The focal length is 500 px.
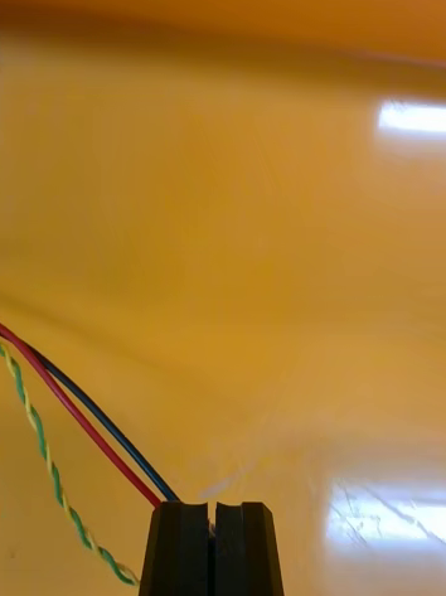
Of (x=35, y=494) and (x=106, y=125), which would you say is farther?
(x=35, y=494)

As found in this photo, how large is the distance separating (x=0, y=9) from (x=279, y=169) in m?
0.084

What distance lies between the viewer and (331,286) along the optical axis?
14.8cm

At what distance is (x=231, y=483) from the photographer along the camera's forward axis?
165mm

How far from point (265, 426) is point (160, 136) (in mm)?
94

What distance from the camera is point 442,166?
139 millimetres

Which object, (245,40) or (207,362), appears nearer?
(245,40)

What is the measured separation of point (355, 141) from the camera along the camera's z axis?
0.446ft

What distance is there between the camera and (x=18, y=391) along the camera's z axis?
15.2 centimetres

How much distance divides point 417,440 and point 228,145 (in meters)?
0.111

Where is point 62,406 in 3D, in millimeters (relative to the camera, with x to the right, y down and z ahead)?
(-50, 33, 154)

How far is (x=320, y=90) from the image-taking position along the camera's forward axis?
13.2cm

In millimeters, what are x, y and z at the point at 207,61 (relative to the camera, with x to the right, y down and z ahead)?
(-4, -63, 128)

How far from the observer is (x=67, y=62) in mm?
127

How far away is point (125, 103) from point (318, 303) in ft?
0.257

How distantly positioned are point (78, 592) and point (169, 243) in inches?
5.02

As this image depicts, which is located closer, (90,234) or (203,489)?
(90,234)

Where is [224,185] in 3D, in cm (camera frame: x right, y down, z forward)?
(0.1, -3.1, 13.8)

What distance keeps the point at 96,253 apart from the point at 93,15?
0.063 meters

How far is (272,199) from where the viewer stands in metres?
0.139

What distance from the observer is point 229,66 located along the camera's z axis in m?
0.129
